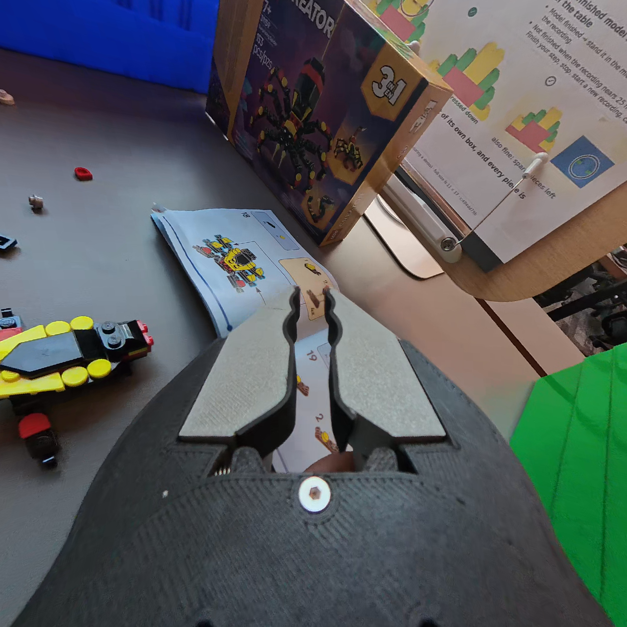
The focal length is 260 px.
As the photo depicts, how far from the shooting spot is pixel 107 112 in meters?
0.22

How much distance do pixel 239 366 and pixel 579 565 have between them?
0.17m

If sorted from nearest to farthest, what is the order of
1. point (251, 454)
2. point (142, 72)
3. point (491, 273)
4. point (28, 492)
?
point (251, 454)
point (28, 492)
point (491, 273)
point (142, 72)

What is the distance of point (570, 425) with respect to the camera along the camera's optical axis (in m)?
0.20

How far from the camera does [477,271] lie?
0.23 metres

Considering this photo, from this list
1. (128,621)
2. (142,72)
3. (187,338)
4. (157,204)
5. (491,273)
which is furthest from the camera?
(142,72)

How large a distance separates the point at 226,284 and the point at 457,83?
257mm

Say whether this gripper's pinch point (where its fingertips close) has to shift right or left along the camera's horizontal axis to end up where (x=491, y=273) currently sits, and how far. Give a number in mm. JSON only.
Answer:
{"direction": "right", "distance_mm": 154}

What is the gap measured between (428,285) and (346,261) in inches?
4.57

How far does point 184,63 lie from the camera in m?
0.26

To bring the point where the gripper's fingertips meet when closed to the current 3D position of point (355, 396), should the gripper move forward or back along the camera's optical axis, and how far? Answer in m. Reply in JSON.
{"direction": "back", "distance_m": 0.079}

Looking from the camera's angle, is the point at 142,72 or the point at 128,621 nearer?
the point at 128,621

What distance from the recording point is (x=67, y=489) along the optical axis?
0.11 meters

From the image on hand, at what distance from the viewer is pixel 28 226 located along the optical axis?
0.15 m

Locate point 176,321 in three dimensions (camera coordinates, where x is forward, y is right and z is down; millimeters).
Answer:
(159, -83, 5)

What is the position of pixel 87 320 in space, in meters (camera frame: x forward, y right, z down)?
(0.122, -0.104, 0.003)

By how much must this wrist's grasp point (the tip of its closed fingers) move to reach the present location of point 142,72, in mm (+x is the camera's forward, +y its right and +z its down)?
(103, -166, -220)

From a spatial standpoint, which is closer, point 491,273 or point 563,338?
point 491,273

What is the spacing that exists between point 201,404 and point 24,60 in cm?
32.7

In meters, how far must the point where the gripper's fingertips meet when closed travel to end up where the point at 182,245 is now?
0.09

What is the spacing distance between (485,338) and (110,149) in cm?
40.6

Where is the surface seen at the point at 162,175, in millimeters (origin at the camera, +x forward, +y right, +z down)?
(212, -122, -112)

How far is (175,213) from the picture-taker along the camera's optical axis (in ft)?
0.62

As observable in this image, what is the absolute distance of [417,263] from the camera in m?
0.32

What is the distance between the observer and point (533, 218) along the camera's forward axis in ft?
0.69

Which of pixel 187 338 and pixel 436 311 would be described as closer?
pixel 187 338

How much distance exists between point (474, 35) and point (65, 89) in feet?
1.10
